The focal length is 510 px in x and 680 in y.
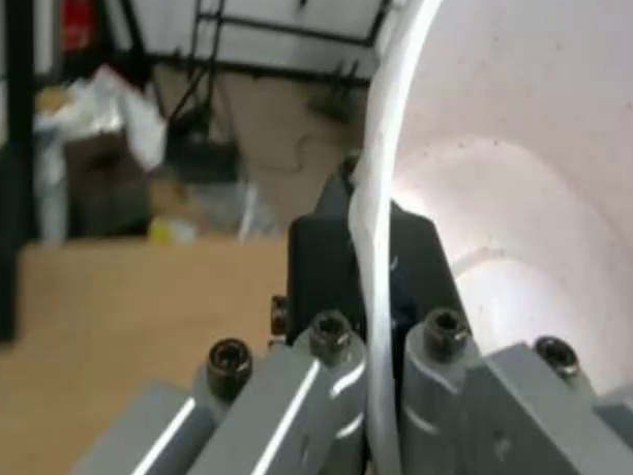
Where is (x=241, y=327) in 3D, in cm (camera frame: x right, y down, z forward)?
(-8.8, 7.8, 59.3)

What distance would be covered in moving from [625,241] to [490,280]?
0.07 m

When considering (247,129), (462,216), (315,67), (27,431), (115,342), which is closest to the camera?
(462,216)

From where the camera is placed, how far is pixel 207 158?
2029 mm

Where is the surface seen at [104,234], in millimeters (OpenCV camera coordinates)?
(-363, -5, 853)

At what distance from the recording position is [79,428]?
0.45 m

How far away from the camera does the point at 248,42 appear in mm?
2915

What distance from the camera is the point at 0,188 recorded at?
1.569ft

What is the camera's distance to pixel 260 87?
9.696 feet

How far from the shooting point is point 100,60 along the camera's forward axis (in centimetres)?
228.9

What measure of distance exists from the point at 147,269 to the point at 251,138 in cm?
198.3

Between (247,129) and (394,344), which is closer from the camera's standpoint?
(394,344)

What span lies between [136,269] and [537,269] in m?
0.49

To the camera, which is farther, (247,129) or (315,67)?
(315,67)

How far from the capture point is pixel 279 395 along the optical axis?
8.5 cm

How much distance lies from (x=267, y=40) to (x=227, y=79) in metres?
0.30

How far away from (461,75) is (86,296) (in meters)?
0.48

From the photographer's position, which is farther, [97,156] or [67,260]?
[97,156]

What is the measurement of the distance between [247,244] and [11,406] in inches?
12.70

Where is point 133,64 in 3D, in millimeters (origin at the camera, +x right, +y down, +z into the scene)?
(-830, -591, 2238)

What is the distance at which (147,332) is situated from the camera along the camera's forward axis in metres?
0.54

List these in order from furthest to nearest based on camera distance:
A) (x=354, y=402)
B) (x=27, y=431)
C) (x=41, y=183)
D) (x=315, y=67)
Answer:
(x=315, y=67) → (x=41, y=183) → (x=27, y=431) → (x=354, y=402)

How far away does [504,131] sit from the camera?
22.5cm
